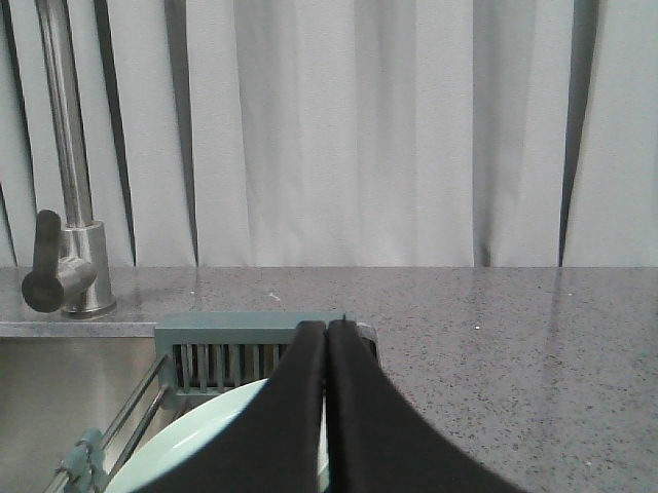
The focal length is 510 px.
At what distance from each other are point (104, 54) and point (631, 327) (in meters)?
0.63

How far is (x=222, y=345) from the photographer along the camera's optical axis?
49.0cm

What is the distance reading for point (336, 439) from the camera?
0.267 ft

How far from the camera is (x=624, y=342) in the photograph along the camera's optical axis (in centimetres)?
44.6

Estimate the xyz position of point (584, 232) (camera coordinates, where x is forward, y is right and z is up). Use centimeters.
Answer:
(63.8, 31.5, 0.1)

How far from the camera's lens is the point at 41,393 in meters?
0.51

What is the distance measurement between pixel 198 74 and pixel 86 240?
0.750 feet

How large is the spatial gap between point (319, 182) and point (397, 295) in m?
0.17

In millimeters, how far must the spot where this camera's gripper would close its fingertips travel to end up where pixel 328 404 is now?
25

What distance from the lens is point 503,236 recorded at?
648 millimetres

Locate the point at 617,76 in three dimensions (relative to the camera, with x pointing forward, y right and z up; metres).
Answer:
(0.585, 0.326, 0.180)

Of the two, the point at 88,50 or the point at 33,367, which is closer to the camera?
the point at 33,367

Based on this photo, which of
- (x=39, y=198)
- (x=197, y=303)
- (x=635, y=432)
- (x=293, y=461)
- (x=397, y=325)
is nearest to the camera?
(x=293, y=461)

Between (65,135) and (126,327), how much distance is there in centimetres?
19.2

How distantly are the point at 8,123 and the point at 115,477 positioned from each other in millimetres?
474

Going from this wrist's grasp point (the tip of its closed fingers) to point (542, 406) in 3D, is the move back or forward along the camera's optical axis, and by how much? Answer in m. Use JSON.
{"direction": "forward", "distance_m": 0.238}

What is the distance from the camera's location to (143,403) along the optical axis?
460 mm

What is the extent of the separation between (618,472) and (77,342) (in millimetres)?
460

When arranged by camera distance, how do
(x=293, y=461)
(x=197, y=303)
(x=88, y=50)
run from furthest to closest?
(x=88, y=50) → (x=197, y=303) → (x=293, y=461)

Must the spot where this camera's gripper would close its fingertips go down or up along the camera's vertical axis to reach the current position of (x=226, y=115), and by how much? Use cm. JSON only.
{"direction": "up", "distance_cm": 17.1}

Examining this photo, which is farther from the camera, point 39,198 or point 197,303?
point 39,198

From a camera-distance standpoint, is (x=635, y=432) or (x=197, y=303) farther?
(x=197, y=303)

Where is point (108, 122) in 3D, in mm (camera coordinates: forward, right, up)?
(619, -268, 135)

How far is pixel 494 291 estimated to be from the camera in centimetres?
56.7

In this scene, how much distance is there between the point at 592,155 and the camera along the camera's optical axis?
61.1 centimetres

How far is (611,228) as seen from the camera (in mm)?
636

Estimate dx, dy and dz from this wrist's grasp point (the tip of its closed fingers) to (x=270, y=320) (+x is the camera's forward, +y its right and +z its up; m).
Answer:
(0.376, -0.058, -0.055)
